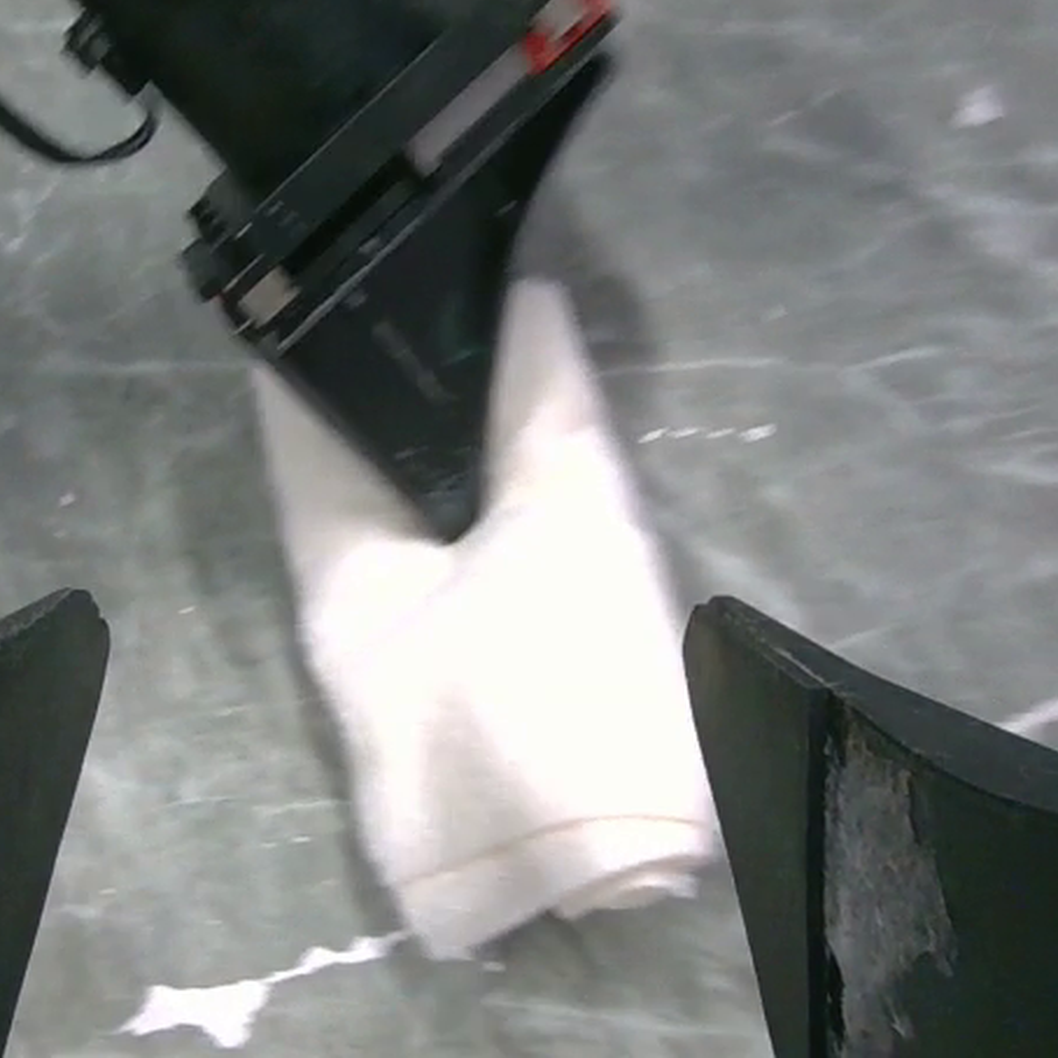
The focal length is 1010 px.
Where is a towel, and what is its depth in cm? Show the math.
Position in the image: (492, 644)
Endpoints: (316, 675), (664, 571)
Apparent span = sqrt((664 - 316)^2 + (675 - 571)^2) = 363 px
True span: about 9.2 cm
Distance = focal length * true span / apparent span = 1010 * 9.2 / 363 = 25.6 cm
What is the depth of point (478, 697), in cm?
23.8
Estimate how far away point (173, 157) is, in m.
0.344
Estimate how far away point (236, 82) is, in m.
0.194
